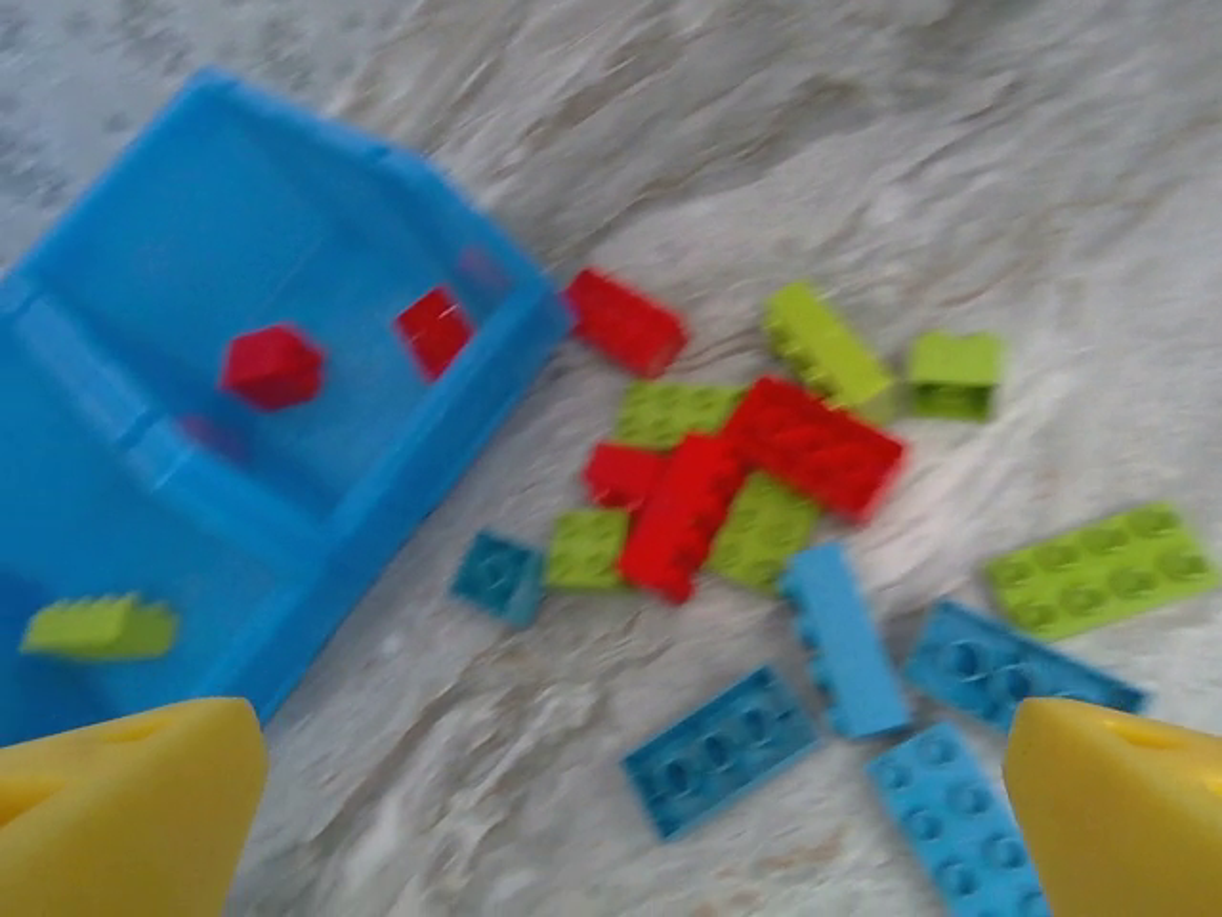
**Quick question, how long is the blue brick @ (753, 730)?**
64 millimeters.

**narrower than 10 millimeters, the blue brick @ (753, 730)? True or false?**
False.

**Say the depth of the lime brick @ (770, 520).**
296 millimeters.

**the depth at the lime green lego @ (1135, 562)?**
247 millimeters.

